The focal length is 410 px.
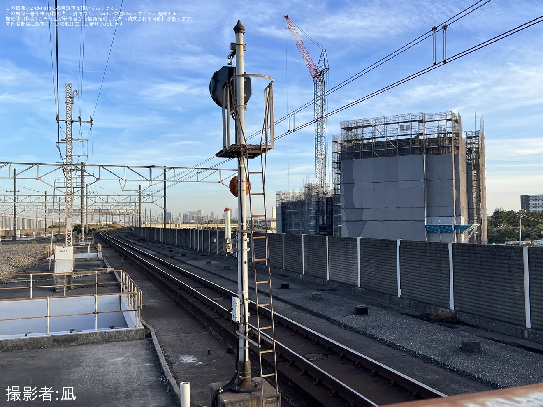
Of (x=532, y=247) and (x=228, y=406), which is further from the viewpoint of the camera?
(x=532, y=247)

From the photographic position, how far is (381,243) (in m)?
17.0

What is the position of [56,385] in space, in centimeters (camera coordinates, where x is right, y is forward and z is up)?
(-413, 793, -350)

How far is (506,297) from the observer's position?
11664 millimetres

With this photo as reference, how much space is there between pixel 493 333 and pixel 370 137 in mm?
41244

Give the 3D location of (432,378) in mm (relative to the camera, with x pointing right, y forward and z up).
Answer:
(3235, 8242, -3507)

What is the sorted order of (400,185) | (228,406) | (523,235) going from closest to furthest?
(228,406), (400,185), (523,235)

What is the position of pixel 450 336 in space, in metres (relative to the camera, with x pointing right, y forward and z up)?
(4.90, 11.25, -3.63)

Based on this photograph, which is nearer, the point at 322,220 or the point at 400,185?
the point at 400,185

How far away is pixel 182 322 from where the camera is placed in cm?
1465

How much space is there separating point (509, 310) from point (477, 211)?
4820 cm

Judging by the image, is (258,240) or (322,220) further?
(322,220)

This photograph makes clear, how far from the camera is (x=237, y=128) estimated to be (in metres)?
6.04

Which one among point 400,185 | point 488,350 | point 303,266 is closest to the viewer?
point 488,350

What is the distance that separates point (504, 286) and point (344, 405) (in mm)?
7205

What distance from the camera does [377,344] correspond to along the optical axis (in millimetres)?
10719

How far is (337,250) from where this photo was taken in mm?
19797

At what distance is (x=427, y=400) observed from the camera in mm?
1844

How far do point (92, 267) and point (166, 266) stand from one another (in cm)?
525

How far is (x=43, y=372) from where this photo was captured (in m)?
8.59

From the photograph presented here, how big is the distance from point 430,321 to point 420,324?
732mm

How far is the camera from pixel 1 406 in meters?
7.00

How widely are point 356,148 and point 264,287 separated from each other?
34.5 m
